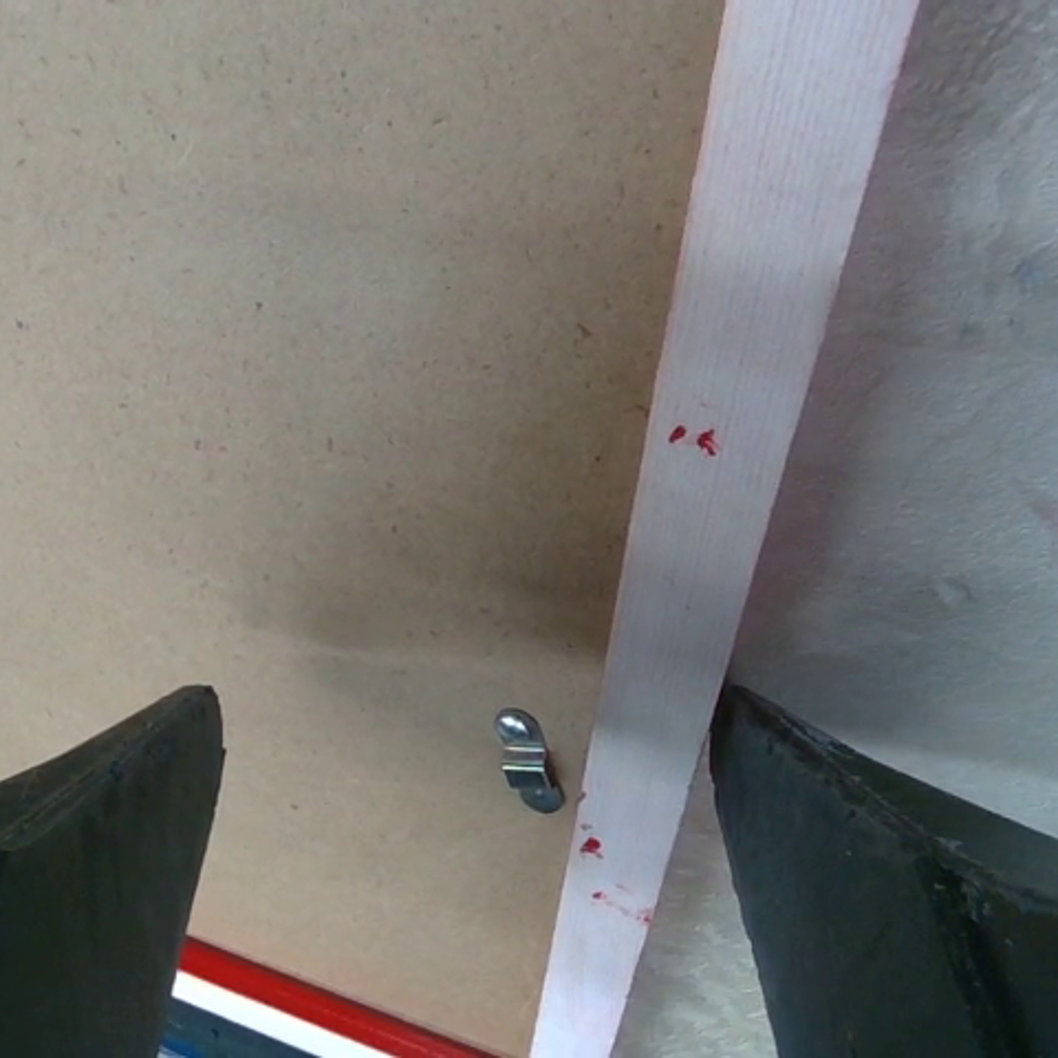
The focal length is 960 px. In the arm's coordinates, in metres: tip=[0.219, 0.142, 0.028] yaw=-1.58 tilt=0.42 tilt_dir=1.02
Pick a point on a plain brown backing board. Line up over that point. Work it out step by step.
Plain brown backing board: pixel (73, 331)
Going straight down, the gripper lands at: (495, 650)
Offset right in the image ≈ -0.071 m
Offset up in the image ≈ 0.047 m
Image right, in the arm's axes = (cos(yaw), sin(yaw)) = (cos(-1.58), sin(-1.58)) = (-0.009, -1.000)
Image up, in the arm's axes = (-sin(yaw), cos(yaw)) = (1.000, -0.009)
Move = offset right * image right + offset up * image up = -0.071 * (-0.009, -1.000) + 0.047 * (1.000, -0.009) = (0.048, 0.071) m
Target = tip + move = (0.219, 0.142) + (0.048, 0.071) = (0.267, 0.213) m
Distance to move = sqrt(0.048^2 + 0.071^2) = 0.086 m
Lined up to begin with (within 0.02 m)? 0.086 >= 0.02, so no
